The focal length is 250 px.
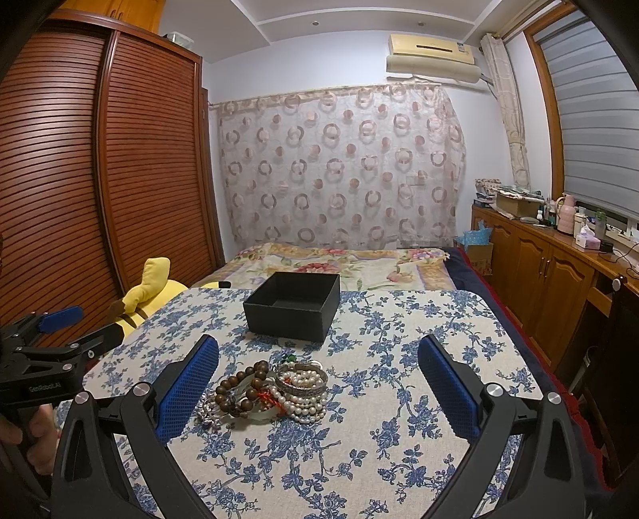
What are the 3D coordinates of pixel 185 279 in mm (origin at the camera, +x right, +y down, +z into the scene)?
(-717, 54, 1194)

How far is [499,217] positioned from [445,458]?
1894mm

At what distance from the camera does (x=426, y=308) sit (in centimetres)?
40.9

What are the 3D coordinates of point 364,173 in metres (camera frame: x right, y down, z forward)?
(0.405, -0.845, 2.026)

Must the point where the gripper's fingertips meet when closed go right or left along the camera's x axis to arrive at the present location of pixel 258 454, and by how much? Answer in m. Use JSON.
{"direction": "left", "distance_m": 0.061}

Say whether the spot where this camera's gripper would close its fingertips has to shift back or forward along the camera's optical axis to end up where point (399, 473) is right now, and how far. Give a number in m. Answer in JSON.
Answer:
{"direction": "forward", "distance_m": 0.028}

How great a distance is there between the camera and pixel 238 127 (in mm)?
2010

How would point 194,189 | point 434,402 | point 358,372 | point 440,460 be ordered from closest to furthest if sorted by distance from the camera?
point 440,460 → point 434,402 → point 358,372 → point 194,189

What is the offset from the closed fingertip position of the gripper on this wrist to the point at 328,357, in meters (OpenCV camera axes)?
(0.012, 0.085, 0.196)

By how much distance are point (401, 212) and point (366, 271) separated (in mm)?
1079

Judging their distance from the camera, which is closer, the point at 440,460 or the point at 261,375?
the point at 440,460

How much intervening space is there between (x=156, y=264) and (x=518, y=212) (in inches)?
79.12

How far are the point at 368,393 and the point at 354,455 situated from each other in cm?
8.4

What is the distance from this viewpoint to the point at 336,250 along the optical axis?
159.4 centimetres

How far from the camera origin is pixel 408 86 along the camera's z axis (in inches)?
64.45

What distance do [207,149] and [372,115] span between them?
59.72 inches

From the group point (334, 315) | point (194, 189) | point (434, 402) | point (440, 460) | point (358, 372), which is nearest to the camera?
point (440, 460)

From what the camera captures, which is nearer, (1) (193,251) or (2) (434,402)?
(2) (434,402)

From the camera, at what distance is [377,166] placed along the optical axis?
6.517ft

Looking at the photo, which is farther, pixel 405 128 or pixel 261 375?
pixel 405 128

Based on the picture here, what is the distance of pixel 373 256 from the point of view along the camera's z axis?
57.76 inches

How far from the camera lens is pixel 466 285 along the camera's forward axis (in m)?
1.026

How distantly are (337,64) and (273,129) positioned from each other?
89.4 cm

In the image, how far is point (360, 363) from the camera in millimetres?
307

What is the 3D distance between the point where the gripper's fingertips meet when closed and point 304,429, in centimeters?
16.0

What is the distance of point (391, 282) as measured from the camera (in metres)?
1.147

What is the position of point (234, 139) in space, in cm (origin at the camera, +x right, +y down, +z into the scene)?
(-81.7, -125.6, 205.9)
